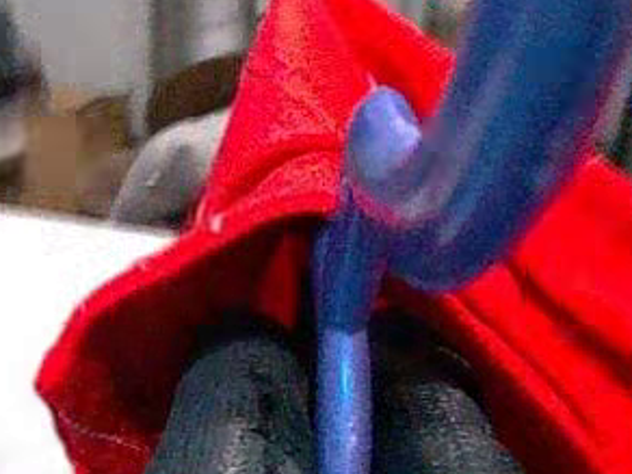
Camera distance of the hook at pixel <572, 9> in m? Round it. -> 0.05 m
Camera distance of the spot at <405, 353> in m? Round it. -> 0.08 m
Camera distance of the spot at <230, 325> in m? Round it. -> 0.08 m
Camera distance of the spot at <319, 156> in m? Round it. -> 0.10 m
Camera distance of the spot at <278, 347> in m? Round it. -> 0.08 m
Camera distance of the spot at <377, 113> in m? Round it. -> 0.06 m
